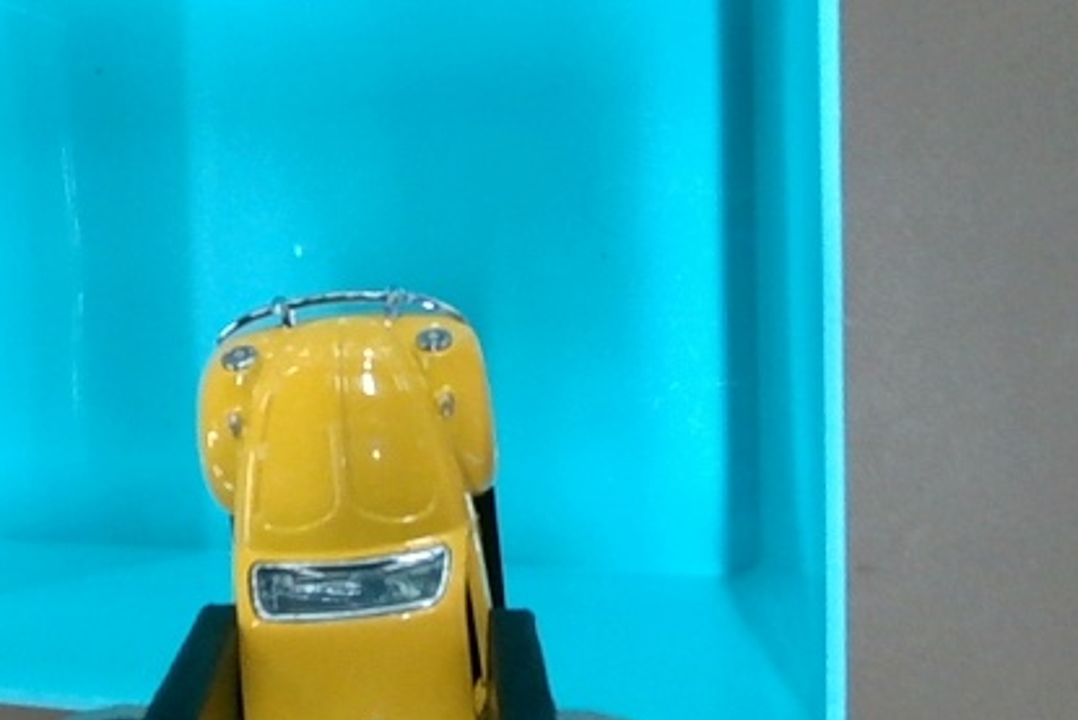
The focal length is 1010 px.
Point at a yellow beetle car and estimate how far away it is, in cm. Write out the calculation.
Position in the image: (349, 435)
Endpoints: (238, 595), (490, 593)
Apparent span = sqrt((490 - 238)^2 + (595 - 593)^2) = 252 px
Real span: about 3.7 cm
Distance = focal length * real span / apparent span = 1010 * 3.7 / 252 = 14.8 cm
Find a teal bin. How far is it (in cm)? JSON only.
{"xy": [48, 79], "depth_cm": 36.9}
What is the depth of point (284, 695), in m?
0.140
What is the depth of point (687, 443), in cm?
32.3
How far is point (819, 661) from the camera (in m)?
0.230
